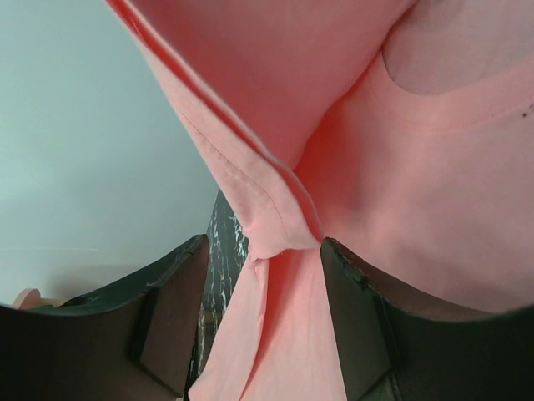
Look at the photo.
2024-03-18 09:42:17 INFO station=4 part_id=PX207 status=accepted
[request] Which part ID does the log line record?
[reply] The log line records part ID PX207.
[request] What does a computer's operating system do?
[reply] It manages the computer's hardware and lets other programs run on it.
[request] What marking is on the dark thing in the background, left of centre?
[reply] Small light specks
[request] How far forward, along the gripper's axis, is the pink cloth at (275,209) from the tips of the jaws, in cm? Round it.
[reply] Roughly 3 centimetres.
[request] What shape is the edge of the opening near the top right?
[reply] It is a rounded curve.
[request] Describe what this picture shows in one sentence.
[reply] A piece of pink fabric with folds hangs close to the camera, with two dark gripper fingers at the bottom and a pale plain surface to the left.
